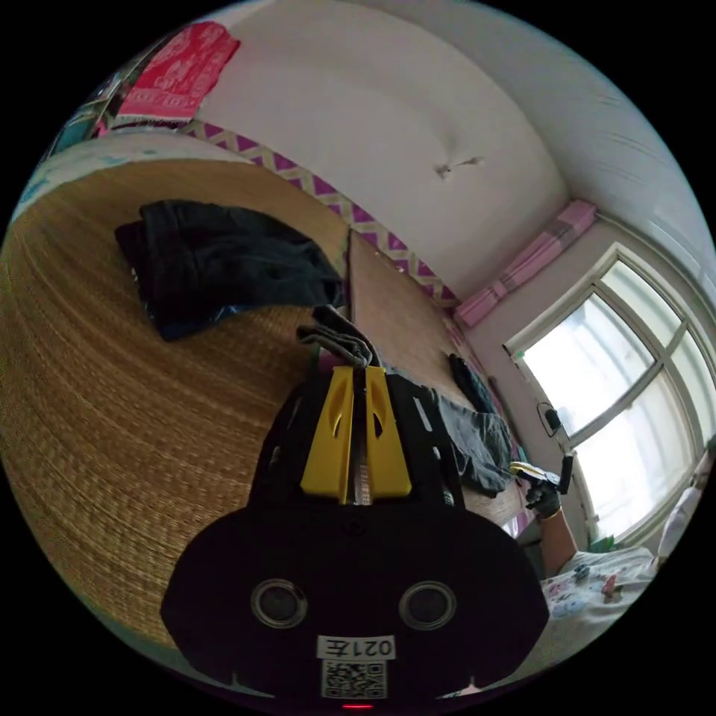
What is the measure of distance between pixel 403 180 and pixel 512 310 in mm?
1508

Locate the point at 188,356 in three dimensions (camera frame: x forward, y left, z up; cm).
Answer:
(19.2, 19.8, 1.0)

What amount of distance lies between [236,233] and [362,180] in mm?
1645

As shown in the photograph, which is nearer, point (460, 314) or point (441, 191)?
point (441, 191)

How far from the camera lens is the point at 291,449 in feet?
0.237

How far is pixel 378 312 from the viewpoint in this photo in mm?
688

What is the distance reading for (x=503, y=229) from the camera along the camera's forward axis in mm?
1500

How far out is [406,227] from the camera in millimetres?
1579

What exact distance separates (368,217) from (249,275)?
170.9 cm

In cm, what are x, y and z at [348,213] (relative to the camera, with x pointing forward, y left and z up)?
(147.3, 11.1, 124.0)

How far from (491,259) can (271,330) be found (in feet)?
7.487

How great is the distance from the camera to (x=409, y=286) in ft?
4.818

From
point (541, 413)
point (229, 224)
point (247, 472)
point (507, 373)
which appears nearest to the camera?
point (247, 472)

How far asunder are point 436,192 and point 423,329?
135.6 cm

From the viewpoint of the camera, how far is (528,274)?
1543mm

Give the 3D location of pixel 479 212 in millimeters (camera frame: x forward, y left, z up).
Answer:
(1420, -1052, 1368)

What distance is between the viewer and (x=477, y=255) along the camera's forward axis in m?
1.728

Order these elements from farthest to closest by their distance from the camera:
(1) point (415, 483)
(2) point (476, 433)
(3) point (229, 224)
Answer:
(2) point (476, 433) > (3) point (229, 224) > (1) point (415, 483)

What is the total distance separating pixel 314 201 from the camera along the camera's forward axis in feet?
4.068

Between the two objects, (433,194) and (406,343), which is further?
(433,194)

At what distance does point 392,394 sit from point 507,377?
1892 mm

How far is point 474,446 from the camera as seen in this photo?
0.566 metres

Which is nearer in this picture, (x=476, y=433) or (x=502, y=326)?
(x=476, y=433)
